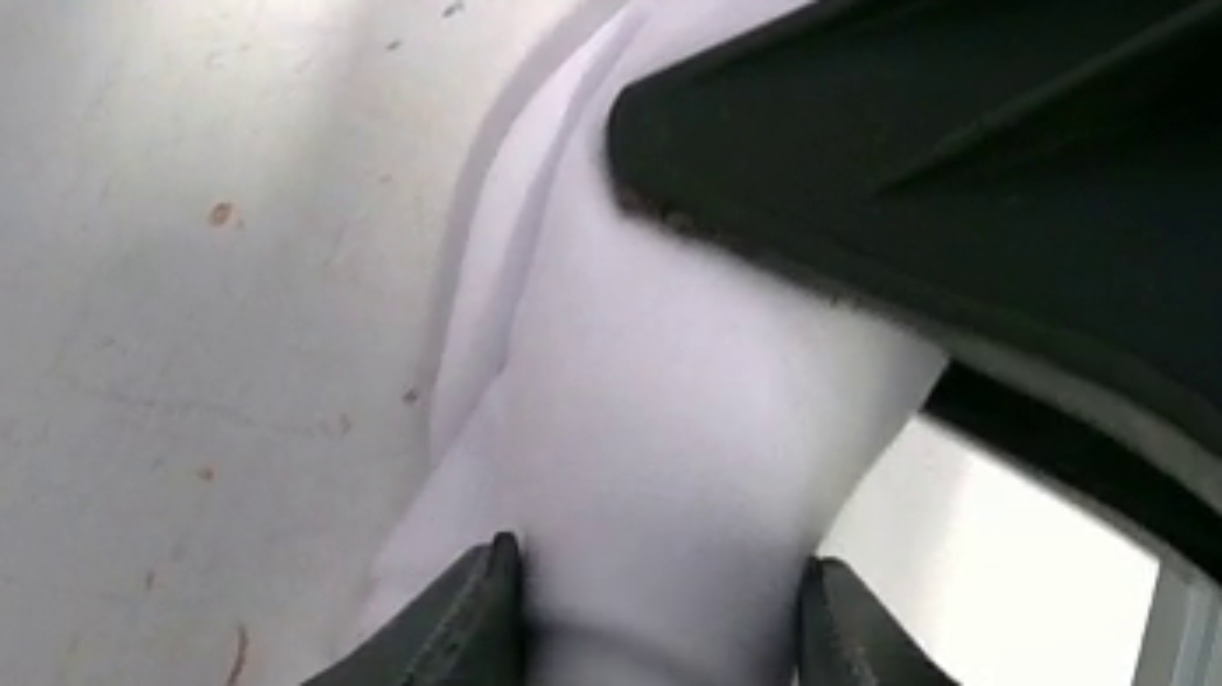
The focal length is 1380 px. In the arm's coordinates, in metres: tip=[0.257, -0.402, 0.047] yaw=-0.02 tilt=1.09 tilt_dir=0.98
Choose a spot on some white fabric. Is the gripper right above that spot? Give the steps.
White fabric: at (656, 411)
Spot straight below the gripper: (661, 581)
Error right in the image ~ -0.001 m
Error up in the image ~ 0.019 m
Image right, in the arm's axes = (cos(yaw), sin(yaw)) = (cos(-0.02), sin(-0.02)) = (1.000, -0.020)
Image up, in the arm's axes = (-sin(yaw), cos(yaw)) = (0.020, 1.000)
Move = error right * image right + error up * image up = -0.001 * (1.000, -0.020) + 0.019 * (0.020, 1.000) = (-0.001, 0.019) m
Goal = tip + move = (0.257, -0.402) + (-0.001, 0.019) = (0.256, -0.383) m
Length of the move = sqrt((-0.001)**2 + 0.019**2) = 0.019 m
Lined up (within 0.02 m)? 0.019 < 0.02, so yes
